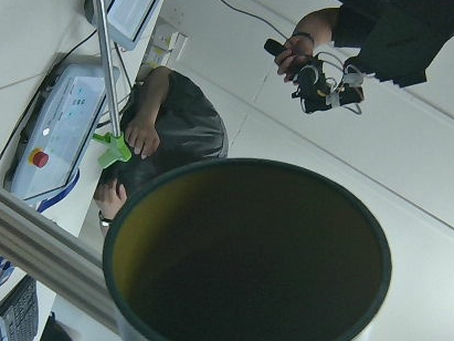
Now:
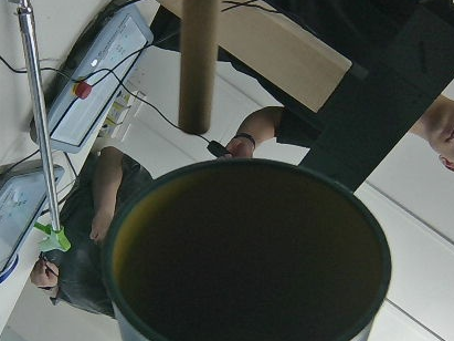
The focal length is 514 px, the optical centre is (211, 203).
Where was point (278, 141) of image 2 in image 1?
[335, 45]
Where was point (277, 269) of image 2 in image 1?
moved
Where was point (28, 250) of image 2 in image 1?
[88, 167]
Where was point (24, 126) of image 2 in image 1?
[79, 6]
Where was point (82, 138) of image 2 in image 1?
[136, 32]
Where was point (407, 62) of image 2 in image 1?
out of view
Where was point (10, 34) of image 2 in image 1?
out of view
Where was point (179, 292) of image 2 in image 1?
moved
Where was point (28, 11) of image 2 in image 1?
out of view
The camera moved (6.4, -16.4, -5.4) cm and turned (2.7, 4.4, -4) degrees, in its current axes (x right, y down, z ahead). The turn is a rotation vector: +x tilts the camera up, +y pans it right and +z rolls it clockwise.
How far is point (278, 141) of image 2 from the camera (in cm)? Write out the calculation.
In image 1: (335, 45)
Lens distortion: small
Corrected for the turn = (335, 45) rotated by (-2.7, -4.4, 4) degrees = (302, 81)
Disparity in y = 81 - 141 = -60 px
Pixels from centre = 81 - 203 = -122 px
Depth = (focal length * move down - pixels from centre * move ahead) / disparity = (514 * (-16.4) - (-122) * (-5.4)) / (-60) = (-8429.6 - 658.8) / (-60) = -9088.4 / (-60) = 151.5 cm
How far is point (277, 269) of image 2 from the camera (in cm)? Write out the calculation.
In image 1: it moved, so can't triangulate
Estimated depth ≈ 18.5 cm
